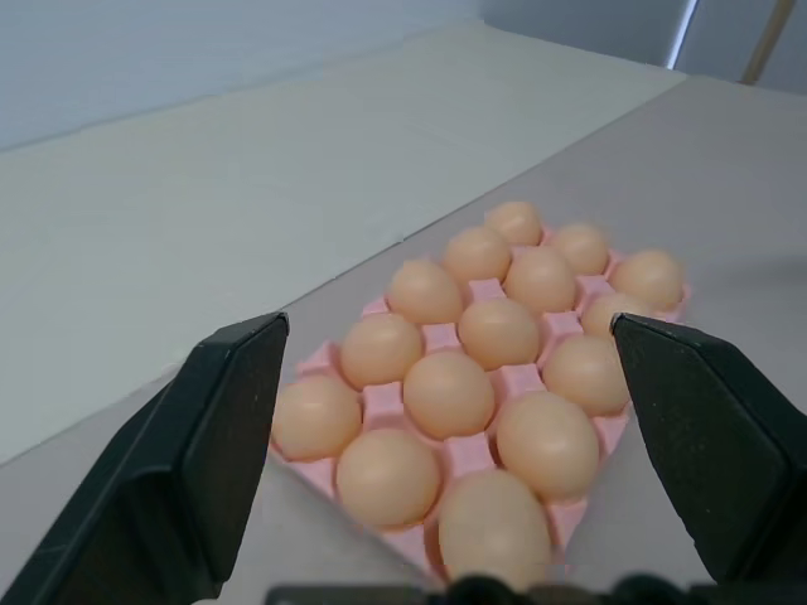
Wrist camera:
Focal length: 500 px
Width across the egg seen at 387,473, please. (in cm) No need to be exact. Around 4 cm.
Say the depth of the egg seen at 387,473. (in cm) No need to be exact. Around 18 cm.
